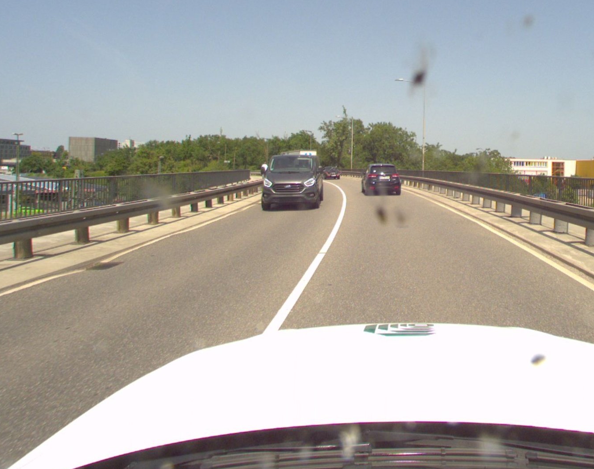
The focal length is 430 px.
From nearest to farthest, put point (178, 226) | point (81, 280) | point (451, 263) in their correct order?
point (451, 263) < point (81, 280) < point (178, 226)

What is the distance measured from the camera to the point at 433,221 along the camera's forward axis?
436 inches

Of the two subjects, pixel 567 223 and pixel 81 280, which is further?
pixel 567 223

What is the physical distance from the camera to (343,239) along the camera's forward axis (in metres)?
8.95

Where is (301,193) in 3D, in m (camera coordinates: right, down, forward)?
(0.21, -1.45, 15.74)

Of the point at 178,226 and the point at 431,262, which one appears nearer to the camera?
the point at 431,262

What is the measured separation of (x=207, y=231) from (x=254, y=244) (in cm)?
271

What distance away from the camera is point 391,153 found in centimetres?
6234

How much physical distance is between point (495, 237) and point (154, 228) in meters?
7.95

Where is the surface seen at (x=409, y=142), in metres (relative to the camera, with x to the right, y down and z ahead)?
(17.23, -13.69, 63.01)

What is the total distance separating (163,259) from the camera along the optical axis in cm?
810

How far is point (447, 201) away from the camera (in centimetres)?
1572

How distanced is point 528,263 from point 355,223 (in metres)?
5.78

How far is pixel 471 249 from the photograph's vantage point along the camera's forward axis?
23.9ft

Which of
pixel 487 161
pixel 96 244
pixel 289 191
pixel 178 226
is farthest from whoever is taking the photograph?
pixel 487 161

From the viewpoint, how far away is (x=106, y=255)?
8.61 meters

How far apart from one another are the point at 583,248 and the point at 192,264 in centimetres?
629

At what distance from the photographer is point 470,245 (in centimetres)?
763

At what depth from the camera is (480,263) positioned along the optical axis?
6168mm

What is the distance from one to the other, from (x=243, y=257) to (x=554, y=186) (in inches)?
447

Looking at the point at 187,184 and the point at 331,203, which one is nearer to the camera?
the point at 331,203

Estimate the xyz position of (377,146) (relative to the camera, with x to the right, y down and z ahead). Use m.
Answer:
(11.98, -12.73, 62.38)

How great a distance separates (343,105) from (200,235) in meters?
63.1
